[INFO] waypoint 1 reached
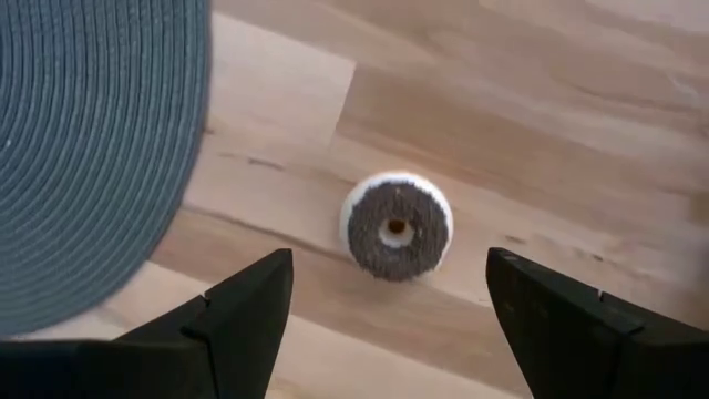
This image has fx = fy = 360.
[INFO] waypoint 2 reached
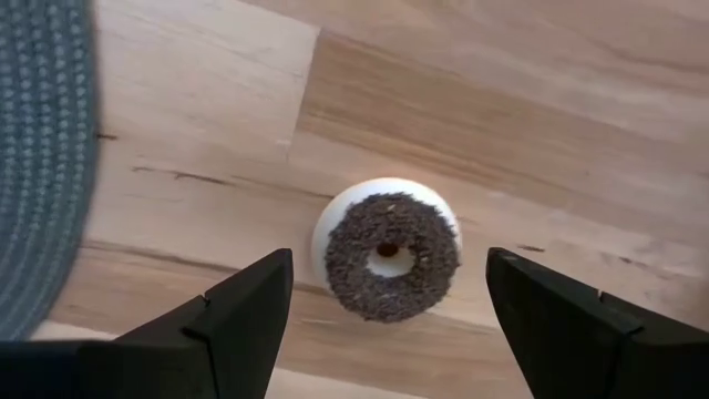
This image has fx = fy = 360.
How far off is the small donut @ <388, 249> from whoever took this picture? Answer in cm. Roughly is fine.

12

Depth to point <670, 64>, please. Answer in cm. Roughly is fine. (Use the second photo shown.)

11

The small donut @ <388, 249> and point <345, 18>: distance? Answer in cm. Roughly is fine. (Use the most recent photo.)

7

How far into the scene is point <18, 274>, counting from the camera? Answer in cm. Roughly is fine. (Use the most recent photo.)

13

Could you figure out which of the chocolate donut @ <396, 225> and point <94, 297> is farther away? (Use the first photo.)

point <94, 297>

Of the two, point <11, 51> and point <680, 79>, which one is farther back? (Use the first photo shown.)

point <11, 51>

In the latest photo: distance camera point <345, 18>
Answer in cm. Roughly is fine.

11

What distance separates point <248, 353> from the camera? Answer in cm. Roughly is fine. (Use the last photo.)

7

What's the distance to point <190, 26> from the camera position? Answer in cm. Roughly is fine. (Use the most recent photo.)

11

